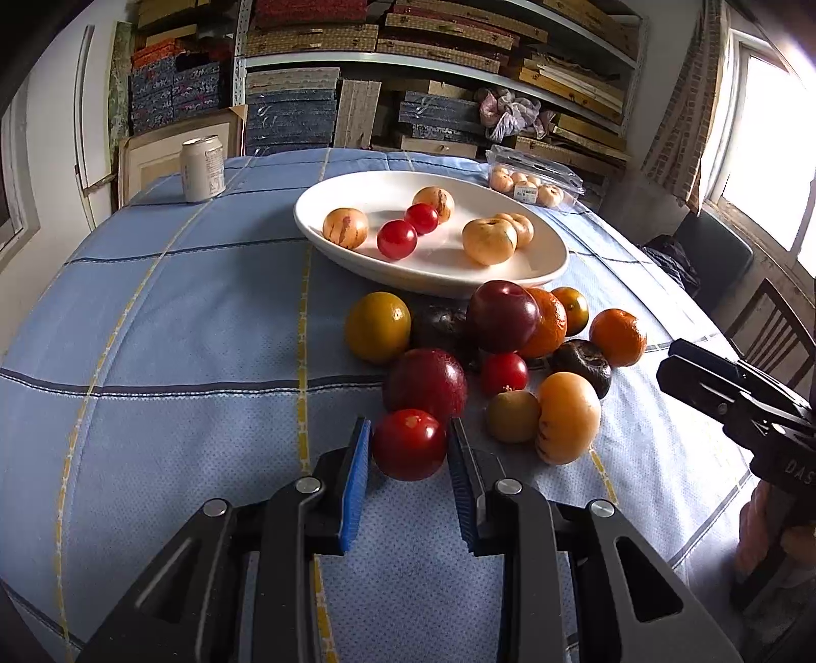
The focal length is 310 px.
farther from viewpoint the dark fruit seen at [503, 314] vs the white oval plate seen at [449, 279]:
white oval plate
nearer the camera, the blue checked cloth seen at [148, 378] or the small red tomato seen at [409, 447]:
small red tomato
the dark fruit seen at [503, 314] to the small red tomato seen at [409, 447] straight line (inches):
3.2
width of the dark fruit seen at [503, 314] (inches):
1.5
